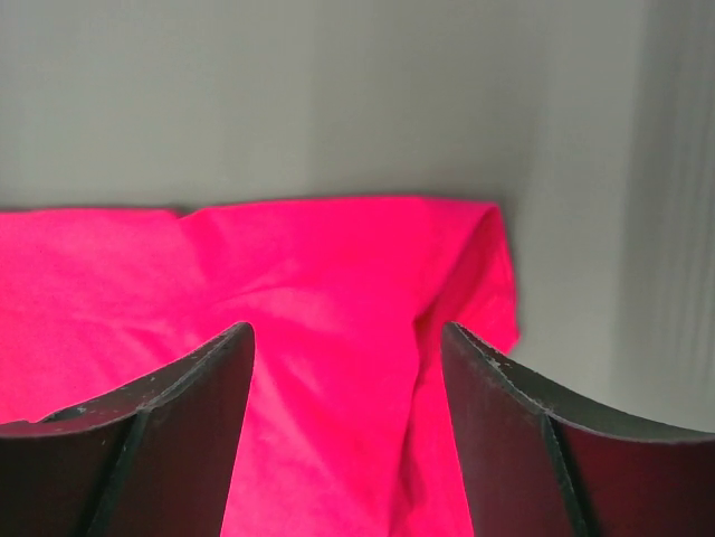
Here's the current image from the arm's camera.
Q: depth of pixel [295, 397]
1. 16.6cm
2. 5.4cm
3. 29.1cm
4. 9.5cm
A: 3
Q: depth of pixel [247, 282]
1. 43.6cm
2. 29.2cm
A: 2
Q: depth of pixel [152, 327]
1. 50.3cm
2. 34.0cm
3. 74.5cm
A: 2
